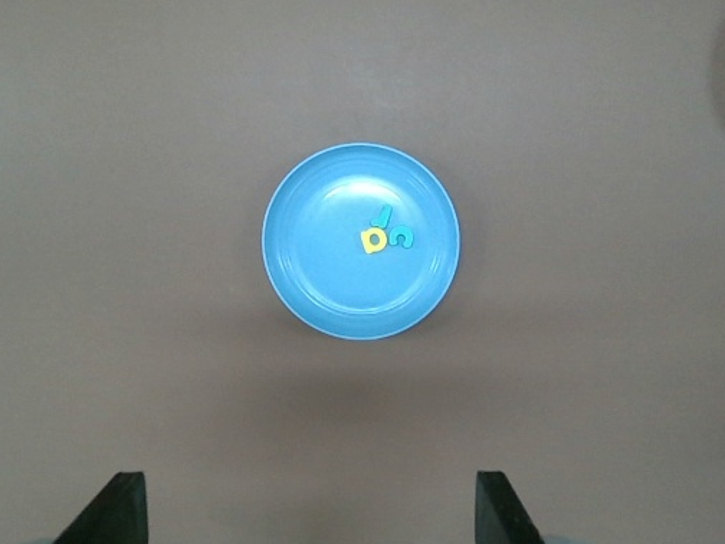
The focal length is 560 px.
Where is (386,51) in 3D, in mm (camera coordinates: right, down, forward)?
(23, -218, 551)

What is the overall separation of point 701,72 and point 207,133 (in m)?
0.492

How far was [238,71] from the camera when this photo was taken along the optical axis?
1.827 ft

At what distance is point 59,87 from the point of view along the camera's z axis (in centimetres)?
56.3

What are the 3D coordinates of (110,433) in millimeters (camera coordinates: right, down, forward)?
(-282, 181, 612)

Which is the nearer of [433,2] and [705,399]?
[433,2]

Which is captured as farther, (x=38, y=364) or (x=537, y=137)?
(x=38, y=364)

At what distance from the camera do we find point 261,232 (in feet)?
1.899

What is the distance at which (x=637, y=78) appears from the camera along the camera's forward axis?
1.801 ft

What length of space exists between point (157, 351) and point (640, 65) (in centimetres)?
57.5

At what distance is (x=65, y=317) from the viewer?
0.596 meters

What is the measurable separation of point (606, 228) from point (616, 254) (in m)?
0.029

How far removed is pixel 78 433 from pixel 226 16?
478mm

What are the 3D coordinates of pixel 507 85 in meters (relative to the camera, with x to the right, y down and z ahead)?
(0.142, -0.184, 0.553)

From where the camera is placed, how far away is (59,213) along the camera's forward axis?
0.581m

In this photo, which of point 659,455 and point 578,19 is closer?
point 578,19

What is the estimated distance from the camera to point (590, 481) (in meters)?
0.607

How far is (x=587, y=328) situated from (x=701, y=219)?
15.6 centimetres

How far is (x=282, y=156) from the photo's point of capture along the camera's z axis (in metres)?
0.568

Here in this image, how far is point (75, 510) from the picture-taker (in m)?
0.626

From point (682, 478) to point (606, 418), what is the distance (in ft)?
0.357
